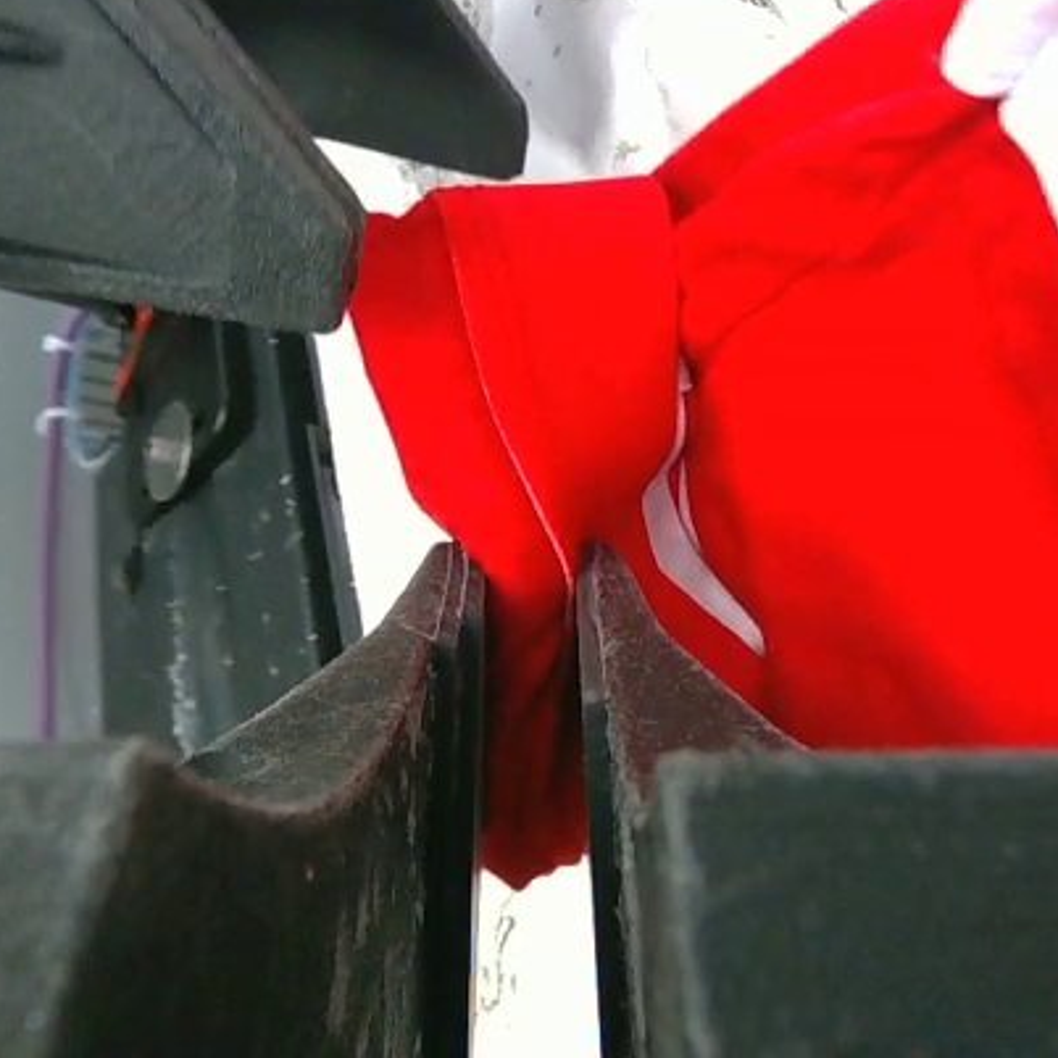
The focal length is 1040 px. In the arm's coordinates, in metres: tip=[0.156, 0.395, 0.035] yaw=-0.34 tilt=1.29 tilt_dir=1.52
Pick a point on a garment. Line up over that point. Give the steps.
Garment: at (832, 367)
Spot straight below the gripper: (598, 577)
Gap right in the image: about 0.046 m
Gap up in the image: about 0.020 m
Image right, in the arm's axes = (cos(yaw), sin(yaw)) = (cos(-0.34), sin(-0.34)) = (0.943, -0.333)
Image up, in the arm's axes = (-sin(yaw), cos(yaw)) = (0.333, 0.943)
Move = gap right * image right + gap up * image up = 0.046 * (0.943, -0.333) + 0.020 * (0.333, 0.943) = (0.050, 0.004) m
New position = tip + move = (0.156, 0.395) + (0.050, 0.004) = (0.206, 0.399) m
Length of the move = sqrt(0.050^2 + 0.004^2) = 0.050 m
Lined up before the move (within 0.02 m)? 0.050 >= 0.02, so no
